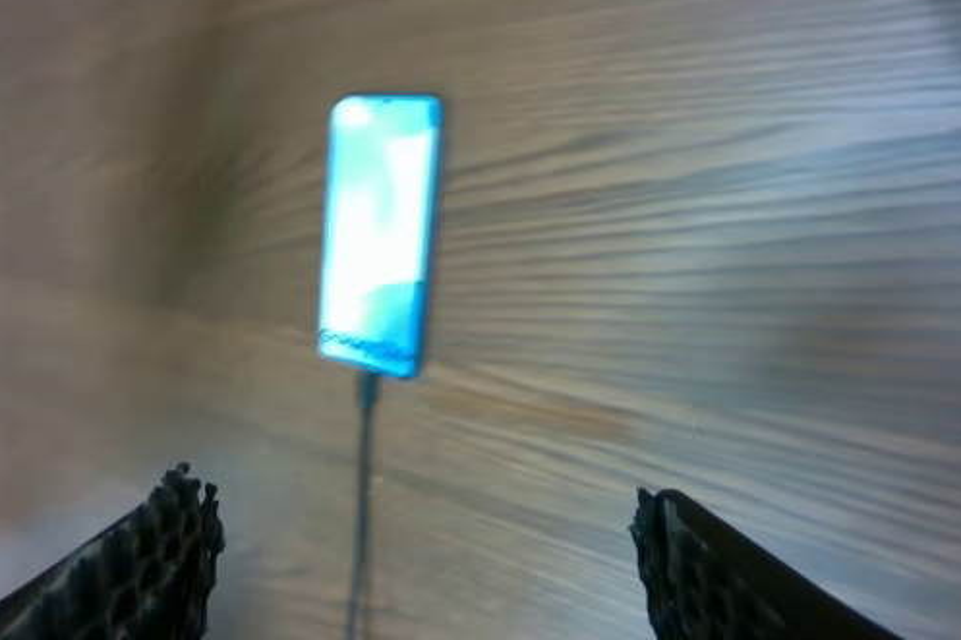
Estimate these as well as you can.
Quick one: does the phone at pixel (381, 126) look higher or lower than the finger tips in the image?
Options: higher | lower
higher
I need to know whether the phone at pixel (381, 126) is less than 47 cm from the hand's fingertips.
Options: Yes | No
Yes
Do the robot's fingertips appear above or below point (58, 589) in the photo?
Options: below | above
above
